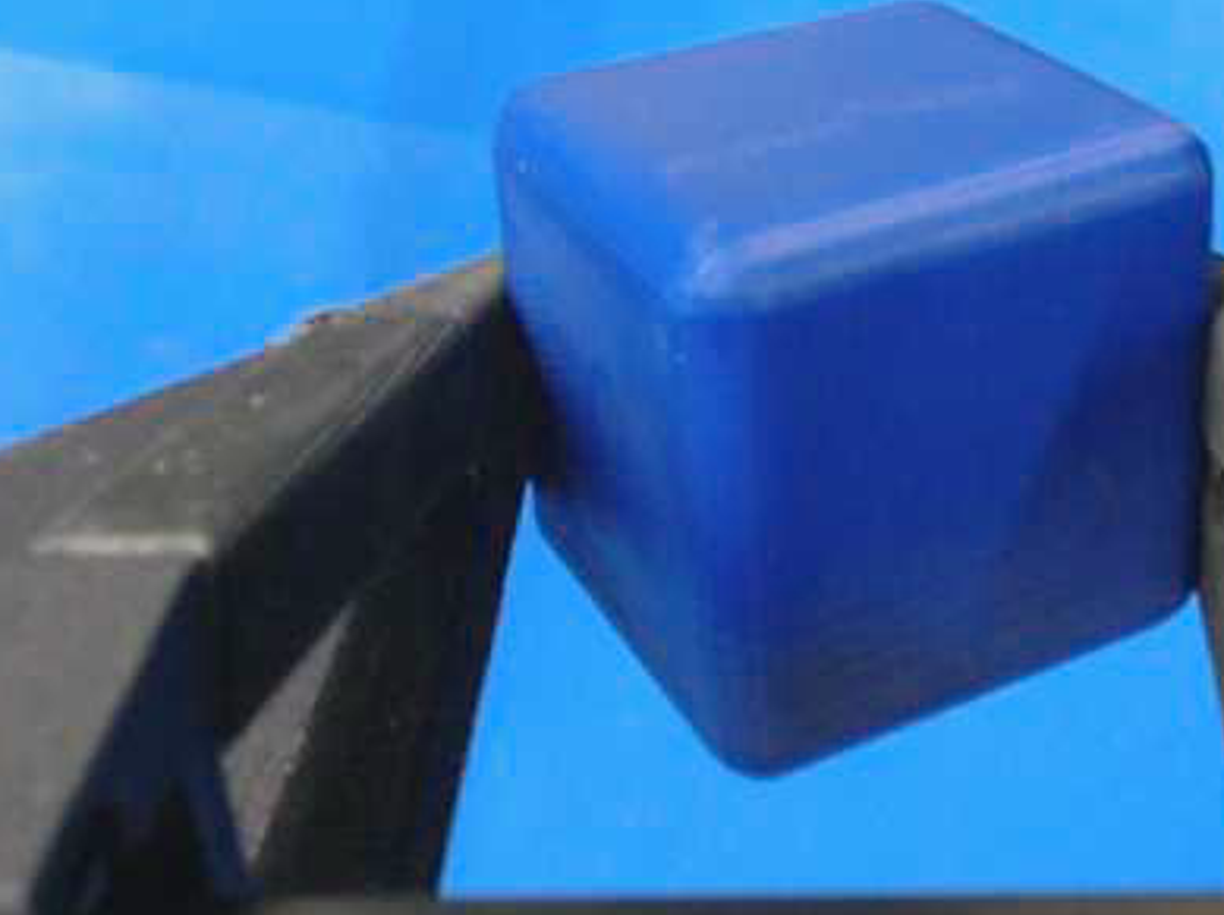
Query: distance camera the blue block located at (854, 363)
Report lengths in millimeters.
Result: I'd say 124 millimeters.
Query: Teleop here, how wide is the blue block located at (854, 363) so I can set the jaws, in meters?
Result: Maybe 0.045 meters.
